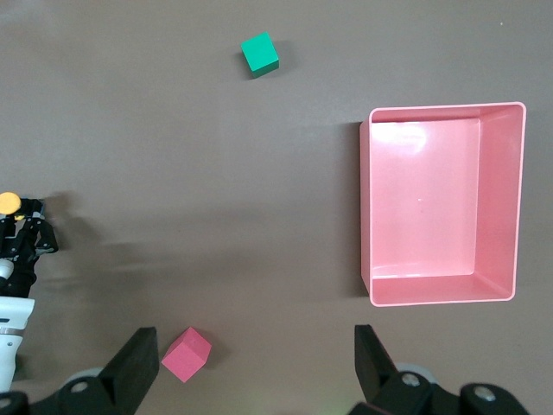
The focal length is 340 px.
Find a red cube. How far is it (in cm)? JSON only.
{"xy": [186, 354], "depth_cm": 61.3}
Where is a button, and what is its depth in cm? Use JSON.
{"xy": [9, 203], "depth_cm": 52.3}
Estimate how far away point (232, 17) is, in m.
0.582
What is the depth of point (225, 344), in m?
0.678
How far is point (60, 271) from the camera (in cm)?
65.6
